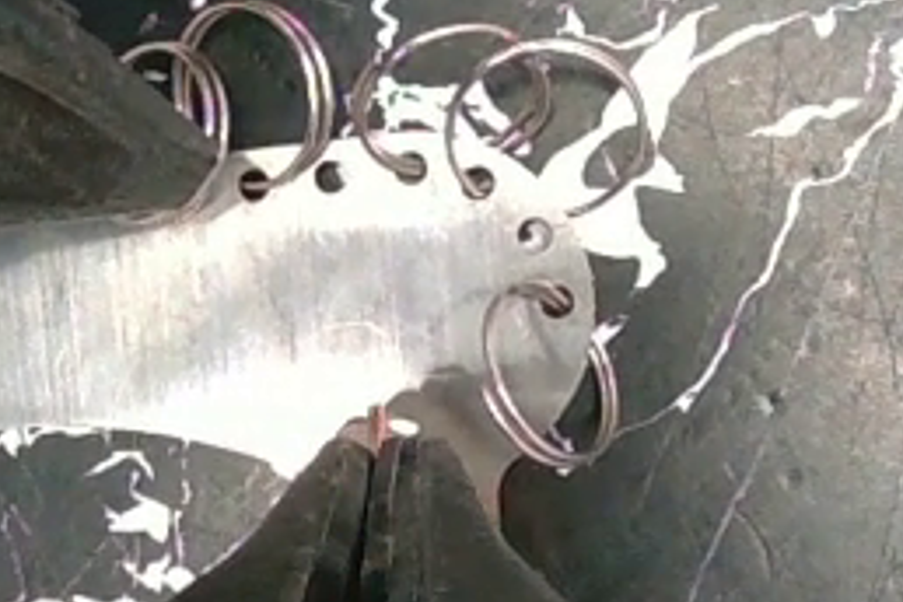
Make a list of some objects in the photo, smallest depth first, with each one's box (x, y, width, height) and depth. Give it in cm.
small metal ring: [480, 280, 143, 192]; 17.0 cm
small metal ring: [178, 0, 158, 189]; 17.4 cm

